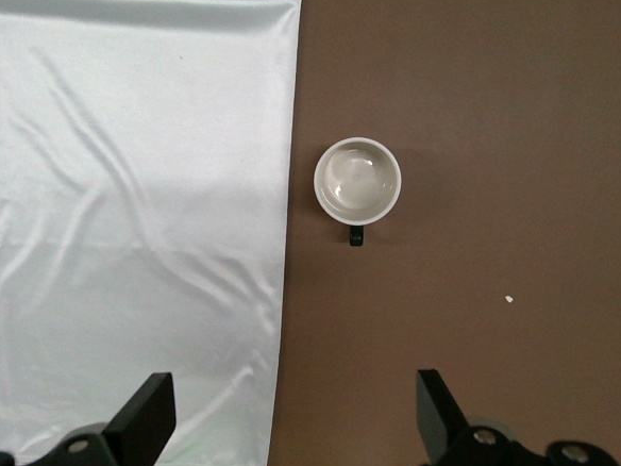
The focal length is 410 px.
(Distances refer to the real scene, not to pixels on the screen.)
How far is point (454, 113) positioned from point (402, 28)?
0.12m

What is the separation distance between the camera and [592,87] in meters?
0.48

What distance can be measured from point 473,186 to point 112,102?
0.48 m

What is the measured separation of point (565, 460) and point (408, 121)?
0.46 m

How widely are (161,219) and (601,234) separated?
0.58 meters

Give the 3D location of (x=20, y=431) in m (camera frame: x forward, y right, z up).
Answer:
(0.648, -0.446, -0.305)

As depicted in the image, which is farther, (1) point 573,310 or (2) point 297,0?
(1) point 573,310

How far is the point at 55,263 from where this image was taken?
590mm

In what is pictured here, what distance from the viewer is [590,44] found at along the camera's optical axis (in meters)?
0.47

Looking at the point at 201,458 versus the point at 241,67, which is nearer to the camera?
the point at 241,67

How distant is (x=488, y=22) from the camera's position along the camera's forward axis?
47.9cm

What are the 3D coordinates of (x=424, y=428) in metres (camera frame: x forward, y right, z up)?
(0.138, 0.039, -0.066)

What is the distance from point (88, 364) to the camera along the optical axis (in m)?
0.62

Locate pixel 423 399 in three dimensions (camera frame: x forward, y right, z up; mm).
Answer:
(138, 38, -56)

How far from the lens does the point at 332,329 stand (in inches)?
22.44

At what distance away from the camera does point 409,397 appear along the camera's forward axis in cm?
57.7

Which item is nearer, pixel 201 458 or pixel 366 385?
pixel 366 385

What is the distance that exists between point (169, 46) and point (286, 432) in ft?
1.82

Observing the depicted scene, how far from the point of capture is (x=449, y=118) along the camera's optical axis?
1.653 ft

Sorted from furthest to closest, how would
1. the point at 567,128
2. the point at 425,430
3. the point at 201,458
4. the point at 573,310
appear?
the point at 201,458 > the point at 573,310 > the point at 567,128 > the point at 425,430

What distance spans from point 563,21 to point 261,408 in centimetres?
63.9

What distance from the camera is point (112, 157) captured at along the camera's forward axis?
55.3 centimetres

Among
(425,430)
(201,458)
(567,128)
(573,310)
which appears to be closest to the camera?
(425,430)
